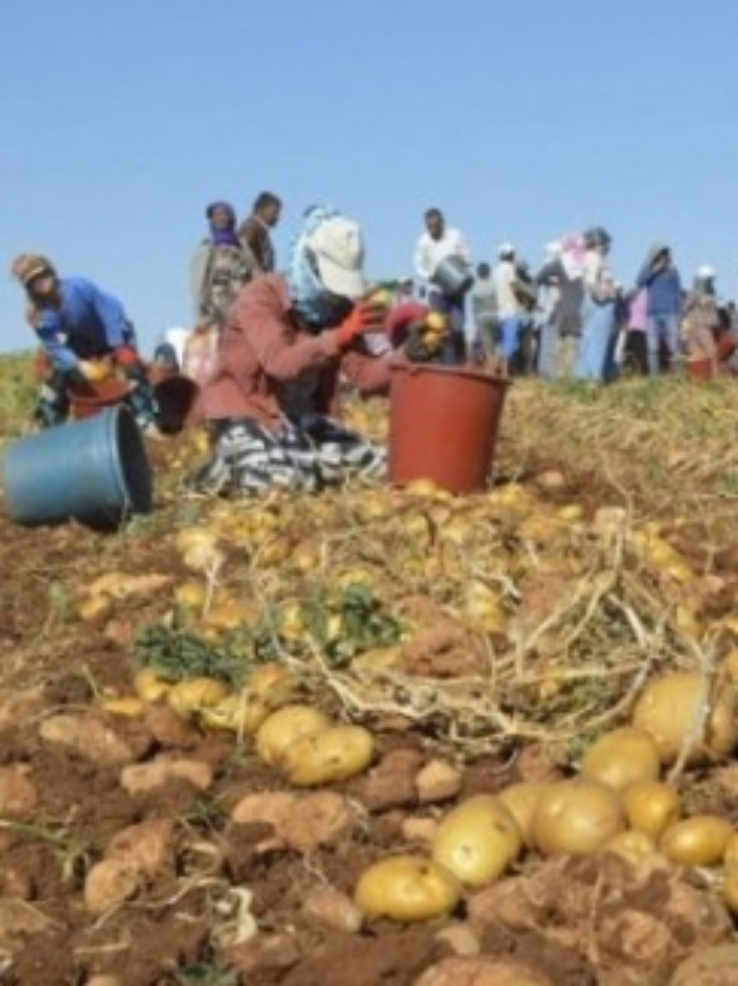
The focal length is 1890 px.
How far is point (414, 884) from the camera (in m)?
2.951
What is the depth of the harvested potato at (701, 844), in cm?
299.8
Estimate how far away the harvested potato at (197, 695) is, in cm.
393.9
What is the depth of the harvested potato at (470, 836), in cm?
306.1
